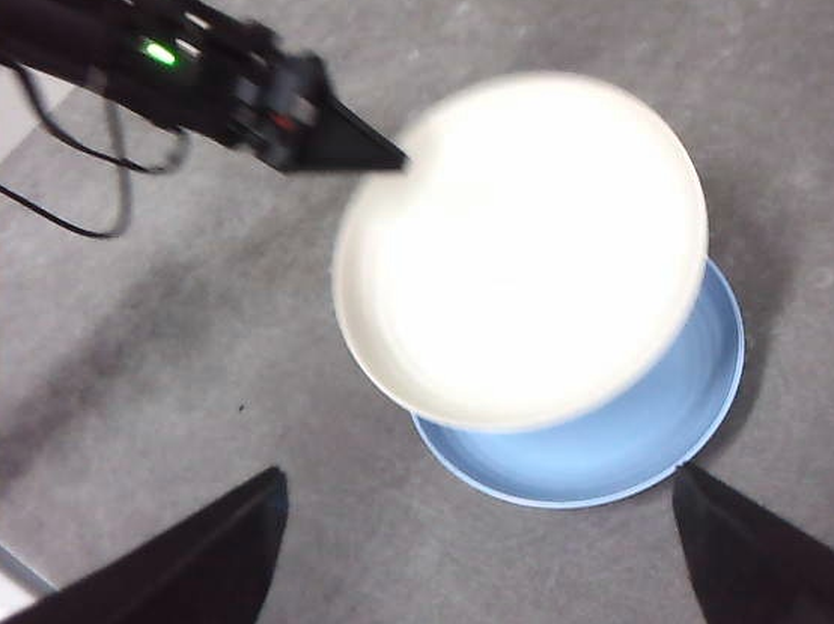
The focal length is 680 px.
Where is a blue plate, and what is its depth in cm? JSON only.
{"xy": [649, 433], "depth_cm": 37.6}
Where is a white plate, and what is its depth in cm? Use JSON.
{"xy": [521, 253], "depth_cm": 36.8}
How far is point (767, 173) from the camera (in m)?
0.458
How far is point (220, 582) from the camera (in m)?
0.096
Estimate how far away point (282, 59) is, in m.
0.332
